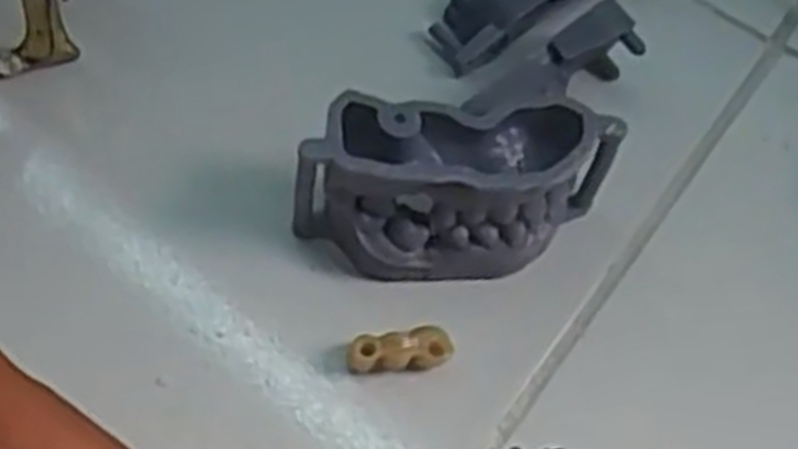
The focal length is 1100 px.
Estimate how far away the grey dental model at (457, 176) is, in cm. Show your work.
Edge pixels: (296, 174), (604, 180)
Real size ≈ 8.0 cm
Apparent size = √((604 - 296)² + (180 - 174)²) = 308 px
Distance from the camera = focal length · real size / apparent size = 1100 · 8.0 / 308 = 28.6 cm
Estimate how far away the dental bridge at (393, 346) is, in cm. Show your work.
Edge pixels: (345, 355), (454, 346)
Real size ≈ 2.7 cm
Apparent size = √((454 - 345)² + (355 - 346)²) = 109 px
Distance from the camera = focal length · real size / apparent size = 1100 · 2.7 / 109 = 27.2 cm
